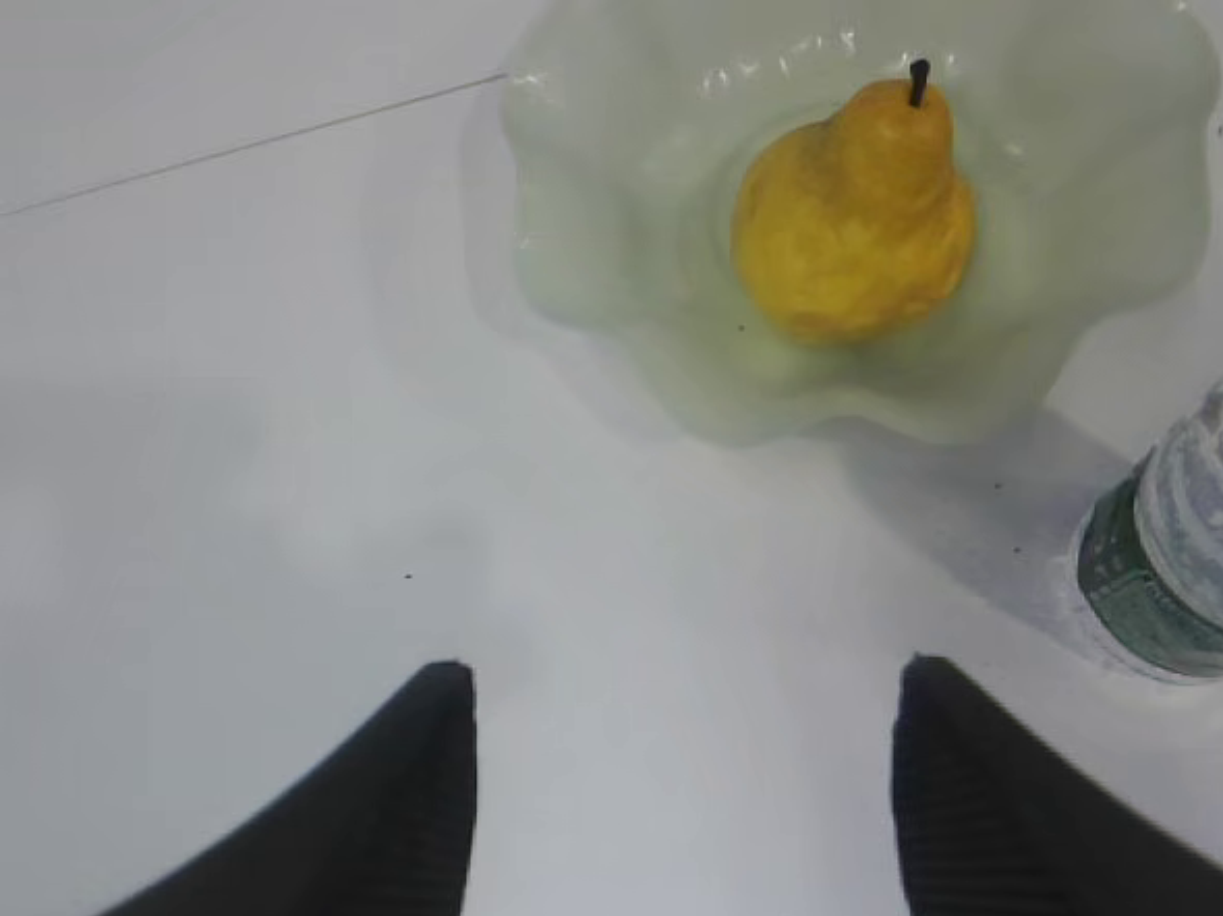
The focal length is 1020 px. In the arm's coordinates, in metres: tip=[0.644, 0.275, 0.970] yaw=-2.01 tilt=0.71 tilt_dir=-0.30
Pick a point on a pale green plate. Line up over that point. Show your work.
Pale green plate: at (643, 104)
Spot straight below the gripper: (746, 787)
Gap right in the picture ~ -0.033 m
Gap up in the picture ~ 0.232 m
Picture right, in the arm's axes = (cos(yaw), sin(yaw)) = (cos(-2.01), sin(-2.01)) = (-0.425, -0.905)
Picture up, in the arm's axes = (-sin(yaw), cos(yaw)) = (0.905, -0.425)
Move = gap right * picture right + gap up * picture up = -0.033 * (-0.425, -0.905) + 0.232 * (0.905, -0.425) = (0.224, -0.069) m
Target = tip + move = (0.644, 0.275) + (0.224, -0.069) = (0.868, 0.206) m
Distance to move = sqrt(0.224**2 + (-0.069)**2) = 0.234 m
Lined up before moving (within 0.02 m)? 0.234 >= 0.02, so no
